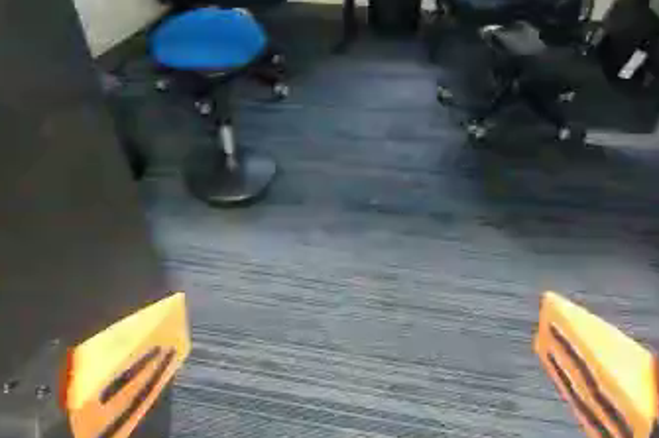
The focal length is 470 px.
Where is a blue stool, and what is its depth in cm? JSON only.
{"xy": [209, 44], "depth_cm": 131.8}
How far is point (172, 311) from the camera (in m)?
0.178
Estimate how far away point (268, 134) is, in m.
1.956
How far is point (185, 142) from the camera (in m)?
1.892
